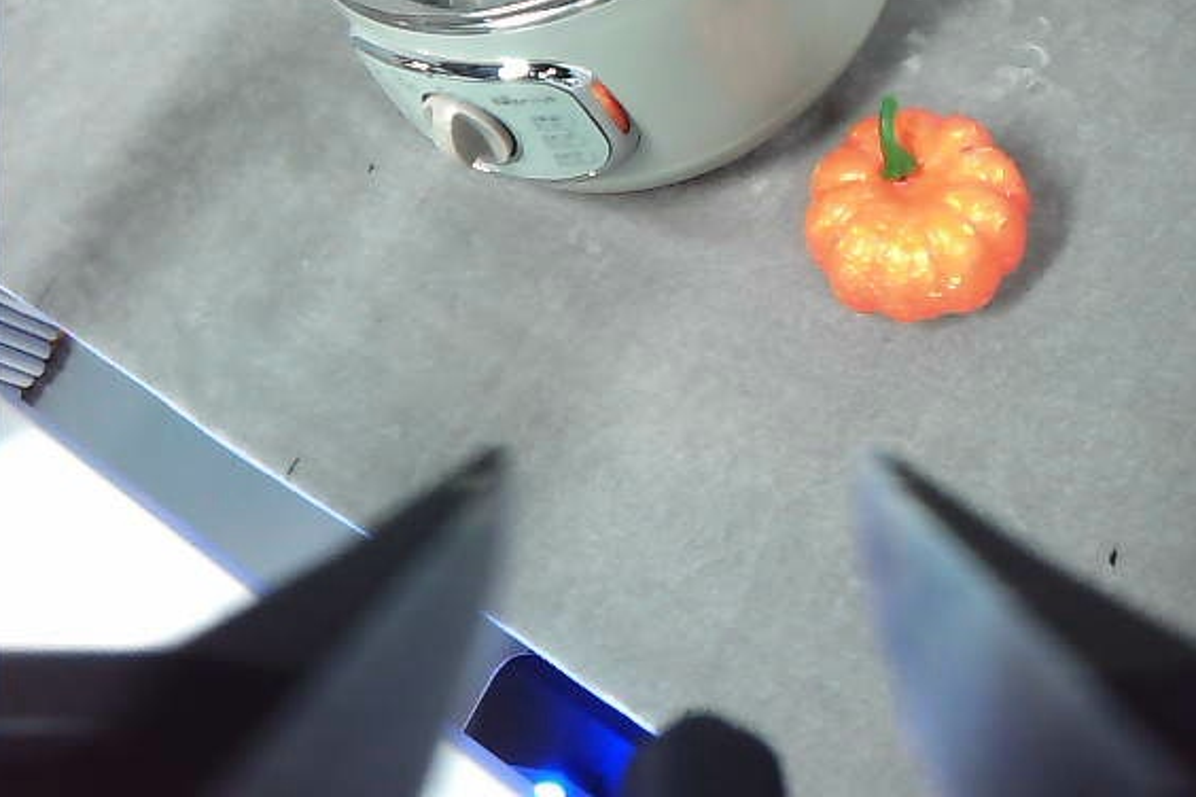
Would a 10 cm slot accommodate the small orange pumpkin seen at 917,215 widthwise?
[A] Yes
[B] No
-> [A]
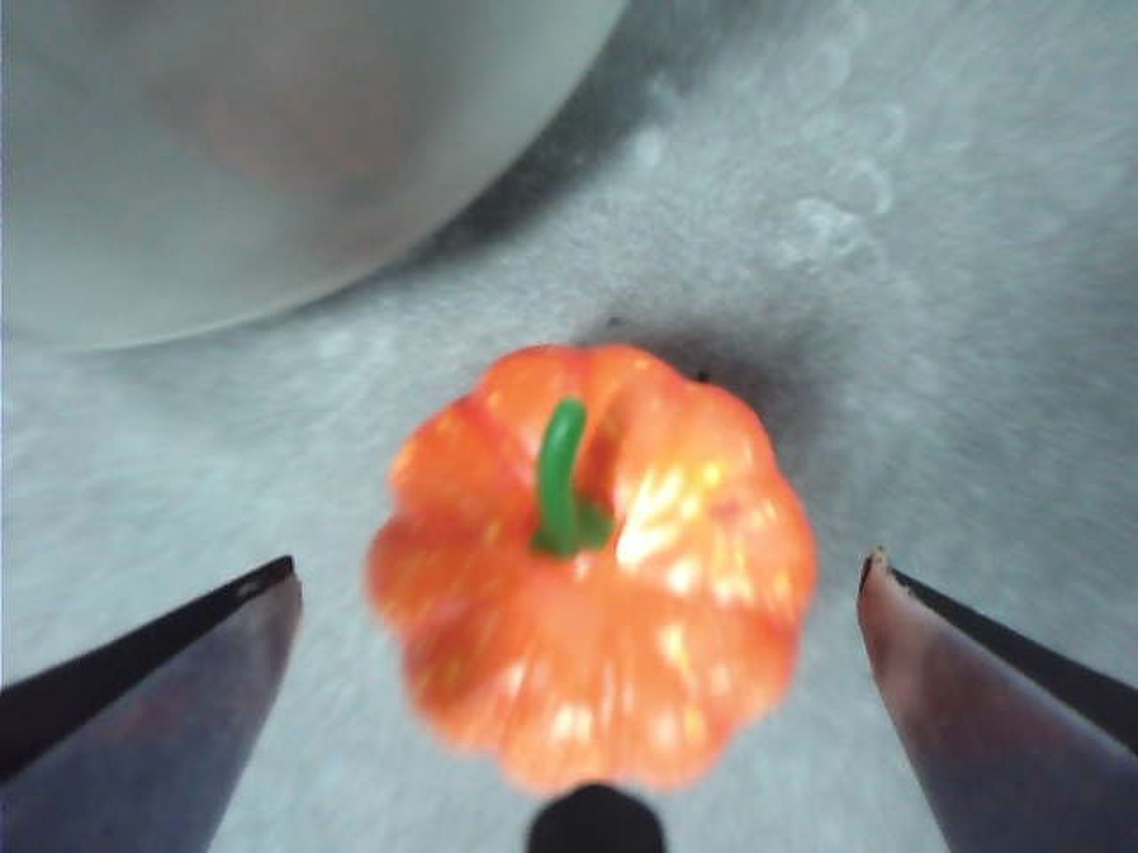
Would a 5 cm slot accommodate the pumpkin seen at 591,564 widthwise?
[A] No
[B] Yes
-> [A]
